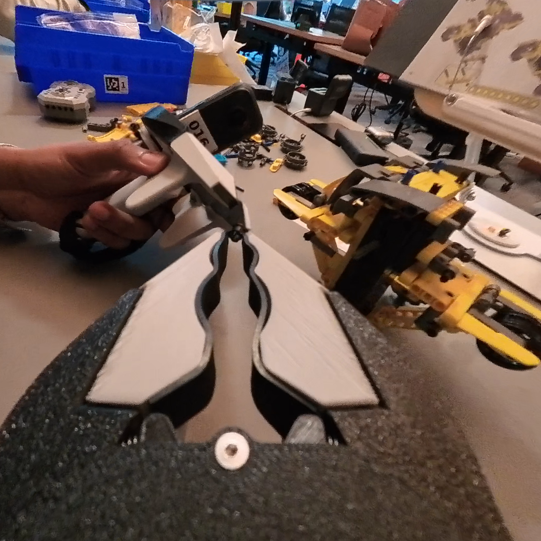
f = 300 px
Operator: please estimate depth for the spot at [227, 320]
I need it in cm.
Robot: 23.1 centimetres.
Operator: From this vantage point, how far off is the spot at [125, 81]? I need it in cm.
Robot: 49.9 centimetres.
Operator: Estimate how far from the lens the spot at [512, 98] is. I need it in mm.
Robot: 320 millimetres.
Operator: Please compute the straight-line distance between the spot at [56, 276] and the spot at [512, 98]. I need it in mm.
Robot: 458 millimetres.
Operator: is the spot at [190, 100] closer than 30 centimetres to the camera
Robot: Nope.
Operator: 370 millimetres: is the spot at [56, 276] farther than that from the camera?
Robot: Nope.
